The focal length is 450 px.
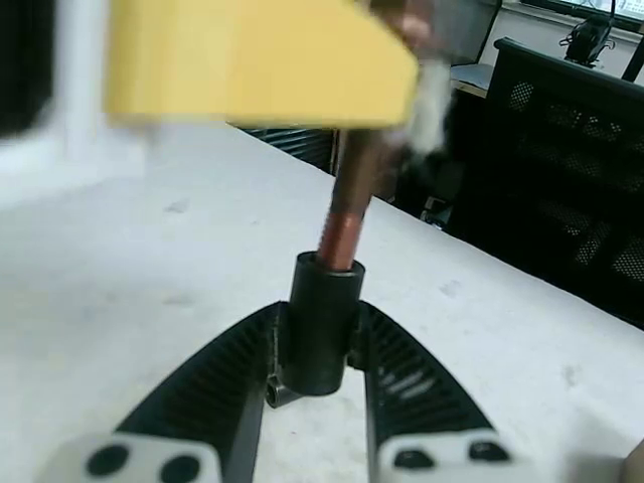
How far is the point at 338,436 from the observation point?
0.245 m

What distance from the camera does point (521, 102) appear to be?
0.508m

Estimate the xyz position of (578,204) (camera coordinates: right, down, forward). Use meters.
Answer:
(0.287, -0.043, 0.530)

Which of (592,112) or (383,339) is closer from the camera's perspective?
(383,339)

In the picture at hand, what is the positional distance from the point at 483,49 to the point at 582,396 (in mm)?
1777

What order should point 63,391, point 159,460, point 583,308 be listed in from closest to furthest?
point 159,460, point 63,391, point 583,308

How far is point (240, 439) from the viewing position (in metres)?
0.083

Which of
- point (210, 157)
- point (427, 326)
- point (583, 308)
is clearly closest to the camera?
point (427, 326)

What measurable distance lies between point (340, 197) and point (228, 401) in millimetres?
56

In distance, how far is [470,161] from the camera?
0.602 meters

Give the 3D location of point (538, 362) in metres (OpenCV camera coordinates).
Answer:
(0.154, 0.089, 0.337)

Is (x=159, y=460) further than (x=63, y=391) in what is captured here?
No

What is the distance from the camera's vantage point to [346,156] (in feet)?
0.376

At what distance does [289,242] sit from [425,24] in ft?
1.016

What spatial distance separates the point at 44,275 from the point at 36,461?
0.133 metres

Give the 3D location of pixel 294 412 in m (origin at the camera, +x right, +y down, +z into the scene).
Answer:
(-0.020, 0.094, 0.251)

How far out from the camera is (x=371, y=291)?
364 mm

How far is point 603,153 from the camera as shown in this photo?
473 millimetres

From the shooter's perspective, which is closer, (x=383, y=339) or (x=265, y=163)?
(x=383, y=339)

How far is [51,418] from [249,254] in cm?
18.0

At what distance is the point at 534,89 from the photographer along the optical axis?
0.490m

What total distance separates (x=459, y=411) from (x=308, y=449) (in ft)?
0.552

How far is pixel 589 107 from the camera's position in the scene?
17.87 inches
